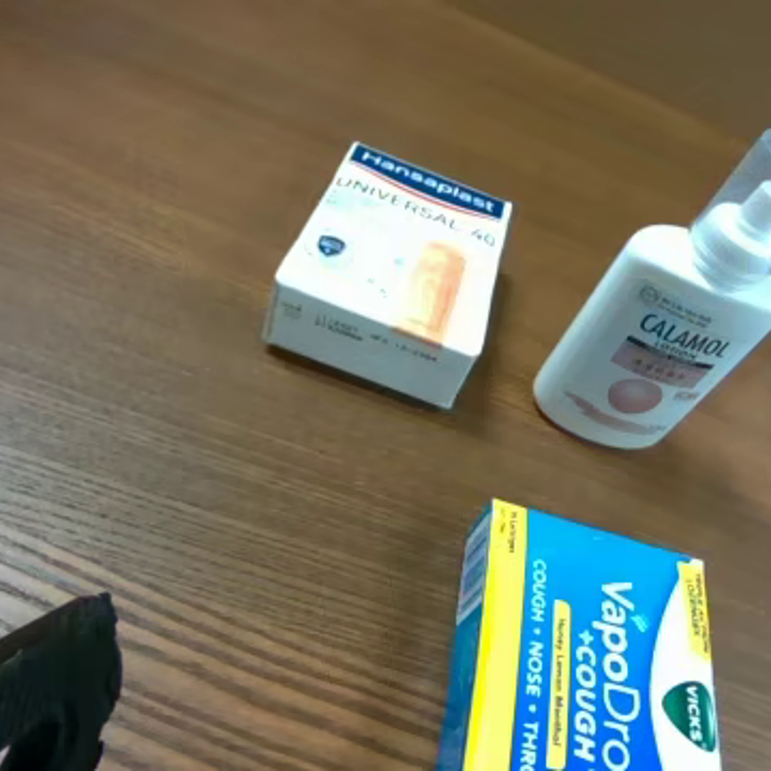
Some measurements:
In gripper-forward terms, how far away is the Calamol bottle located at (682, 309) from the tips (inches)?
~6.2 inches
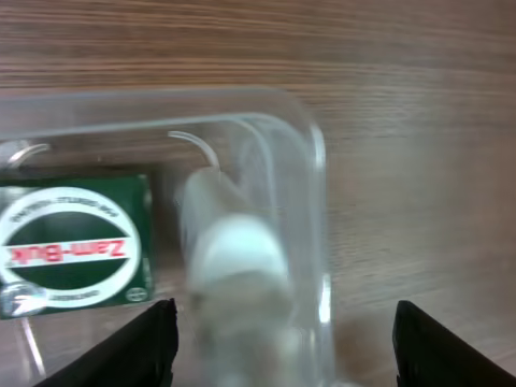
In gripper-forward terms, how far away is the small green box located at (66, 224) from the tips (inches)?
~2.1 inches
